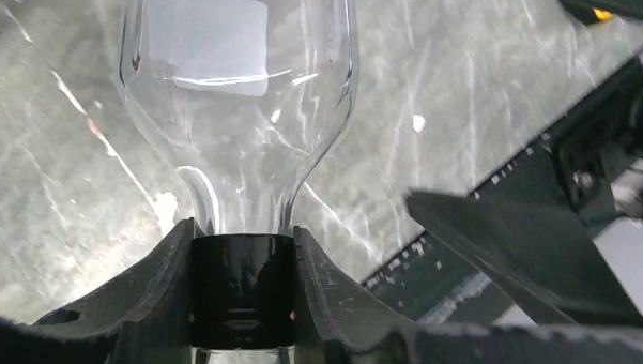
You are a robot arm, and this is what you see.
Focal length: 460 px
Could you estimate how far point 165,261 is from the camera?
A: 95.5 centimeters B: 10.3 centimeters C: 45.5 centimeters D: 21.7 centimeters
B
In this photo, does point 459,242 lie less than 8 centimeters from the point the shot was taken from?
A: No B: Yes
A
Figure out the depth difference between point 255,207 and the closer point 177,314
A: 3.2 centimeters B: 2.1 centimeters
A
Guess how far the wine bottle @ 240,39 is from the lens.
A: 8.5 centimeters B: 14.3 centimeters
B
Based on this photo, what's the distance between point 35,224 and the wine bottle @ 240,39?
A: 15.9 centimeters B: 8.2 centimeters C: 30.8 centimeters D: 59.7 centimeters
A
the depth at point 205,231?
A: 130.7 centimeters B: 13.2 centimeters C: 28.3 centimeters D: 60.8 centimeters
B
is point 35,224 further away than 14 centimeters from cam
A: Yes B: No
A
What is the distance between the camera and point 148,12?
A: 6.9 centimeters B: 14.4 centimeters C: 3.3 centimeters
B
